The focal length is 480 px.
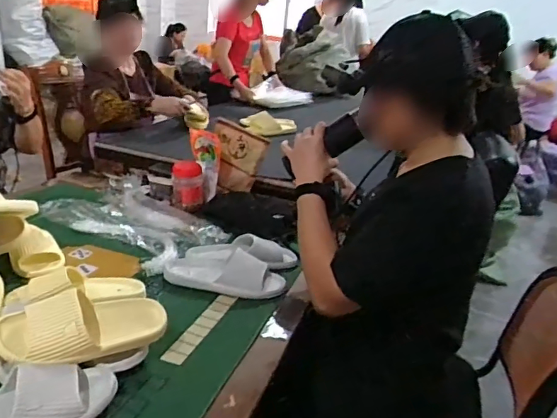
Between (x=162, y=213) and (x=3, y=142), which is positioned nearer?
(x=162, y=213)

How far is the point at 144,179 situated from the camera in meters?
1.675

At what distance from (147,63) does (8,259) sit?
1.559 meters

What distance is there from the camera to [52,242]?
1154mm

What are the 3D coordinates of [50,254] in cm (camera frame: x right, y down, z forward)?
(-52.0, 10.3, 109.1)

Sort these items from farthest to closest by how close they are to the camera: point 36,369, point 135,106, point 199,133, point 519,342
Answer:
point 135,106 → point 199,133 → point 519,342 → point 36,369

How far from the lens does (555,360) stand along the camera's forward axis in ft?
3.405

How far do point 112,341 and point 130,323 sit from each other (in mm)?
44

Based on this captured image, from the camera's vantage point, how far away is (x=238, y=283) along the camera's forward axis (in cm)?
109.2

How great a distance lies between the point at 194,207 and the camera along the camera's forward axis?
1572 millimetres

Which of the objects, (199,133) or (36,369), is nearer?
(36,369)

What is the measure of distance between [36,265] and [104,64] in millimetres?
1498

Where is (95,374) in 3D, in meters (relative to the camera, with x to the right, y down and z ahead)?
(-0.278, 0.251, 0.726)

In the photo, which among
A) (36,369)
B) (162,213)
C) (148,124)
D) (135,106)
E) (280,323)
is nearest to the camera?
(36,369)

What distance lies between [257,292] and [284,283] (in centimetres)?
8.7

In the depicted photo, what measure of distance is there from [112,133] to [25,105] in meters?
0.743

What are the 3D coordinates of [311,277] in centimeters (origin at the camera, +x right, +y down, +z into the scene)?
(6.5, 13.5, 95.1)

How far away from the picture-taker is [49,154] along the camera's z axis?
2.494 meters

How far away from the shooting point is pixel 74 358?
729 mm

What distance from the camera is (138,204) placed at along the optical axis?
1.549 meters

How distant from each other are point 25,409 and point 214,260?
592 mm

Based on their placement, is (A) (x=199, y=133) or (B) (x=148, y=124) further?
(B) (x=148, y=124)

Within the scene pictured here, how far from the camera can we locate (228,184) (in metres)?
1.631
